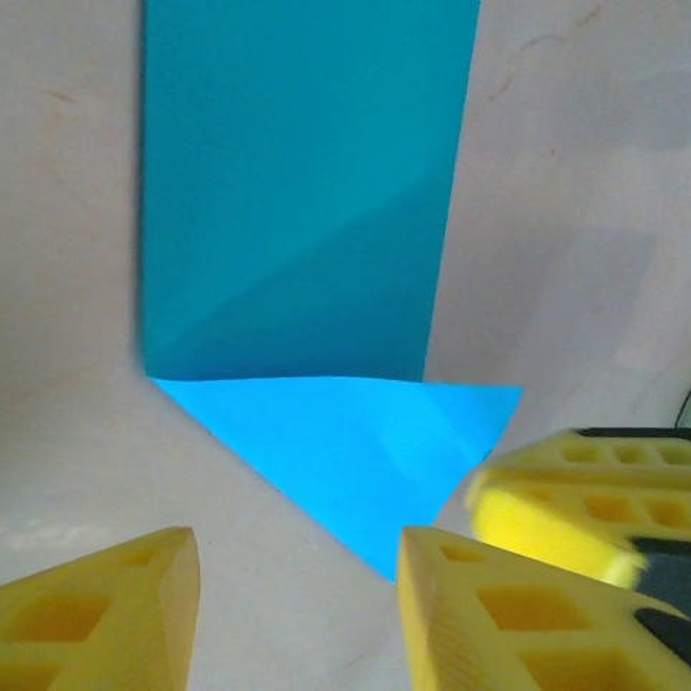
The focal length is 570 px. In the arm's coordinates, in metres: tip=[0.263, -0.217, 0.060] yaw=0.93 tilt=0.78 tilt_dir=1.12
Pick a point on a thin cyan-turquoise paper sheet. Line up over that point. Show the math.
Thin cyan-turquoise paper sheet: pixel (301, 118)
Going straight down, the gripper lands at: (155, 460)
Offset right in the picture ≈ 0.044 m
Offset up in the picture ≈ 0.071 m
Picture right, in the arm's axes = (cos(yaw), sin(yaw)) = (cos(0.93), sin(0.93)) = (0.598, 0.802)
Picture up, in the arm's axes = (-sin(yaw), cos(yaw)) = (-0.802, 0.598)
Move = offset right * picture right + offset up * picture up = 0.044 * (0.598, 0.802) + 0.071 * (-0.802, 0.598) = (-0.031, 0.078) m
Goal = tip + move = (0.263, -0.217) + (-0.031, 0.078) = (0.232, -0.139) m
Length of the move = sqrt((-0.031)^2 + 0.078^2) = 0.084 m
Lined up before the move (within 0.02 m)? 0.084 >= 0.02, so no
